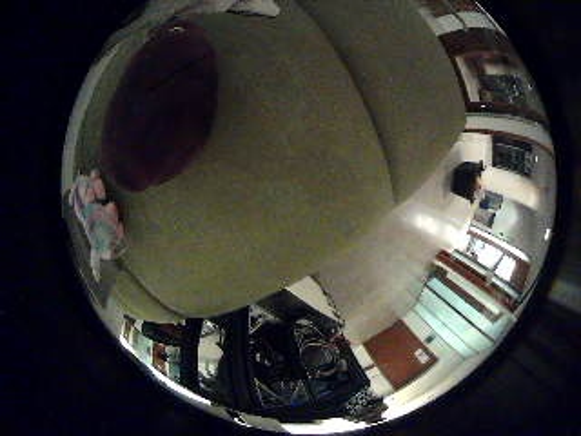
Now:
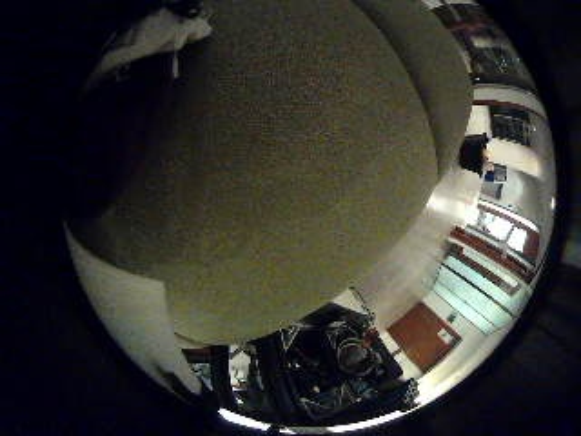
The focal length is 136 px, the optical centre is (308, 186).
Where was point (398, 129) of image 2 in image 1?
[343, 162]
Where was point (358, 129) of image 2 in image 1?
[306, 162]
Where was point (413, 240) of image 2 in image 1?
[395, 258]
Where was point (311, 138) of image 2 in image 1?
[273, 167]
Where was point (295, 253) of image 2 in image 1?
[257, 235]
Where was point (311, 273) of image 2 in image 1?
[268, 253]
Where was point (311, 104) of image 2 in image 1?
[275, 146]
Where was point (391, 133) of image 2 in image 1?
[335, 165]
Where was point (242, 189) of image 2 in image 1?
[231, 191]
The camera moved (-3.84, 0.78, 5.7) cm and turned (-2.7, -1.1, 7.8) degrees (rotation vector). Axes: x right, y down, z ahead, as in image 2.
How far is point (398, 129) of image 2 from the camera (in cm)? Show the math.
Same point in image 1: (343, 162)
Lens distortion: too large to triangulate
Depth ≈ 10.0 cm
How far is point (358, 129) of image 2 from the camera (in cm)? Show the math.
Same point in image 1: (306, 162)
Lens distortion: small
Without the rotation = (306, 162) rotated by (2.7, 1.1, -7.8) degrees = (305, 156)
Shift in x = 305 − 358 = -53 px
Pixels from centre = 305 − 308 = -3 px
Depth = (focal length × move right − pixels from centre × move ahead) ÷ shift = (136 × (-3.84) − (-3) × 5.7) ÷ (-53) = (-522.24 − (-17.1)) ÷ (-53) = -505.14 ÷ (-53) = 9.5 cm
